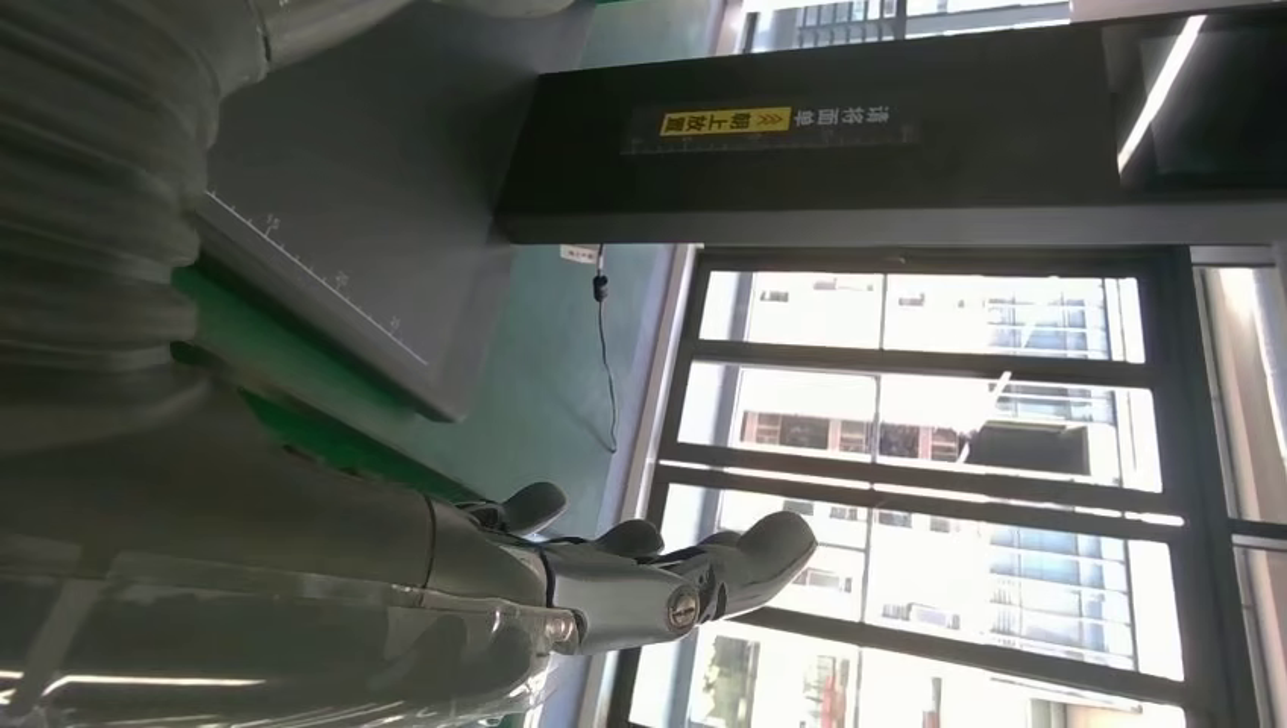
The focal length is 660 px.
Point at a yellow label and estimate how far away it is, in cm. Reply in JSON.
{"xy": [730, 120], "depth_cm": 45.9}
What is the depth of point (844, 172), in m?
0.415
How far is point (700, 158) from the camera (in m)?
0.455
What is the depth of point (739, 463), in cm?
309.6
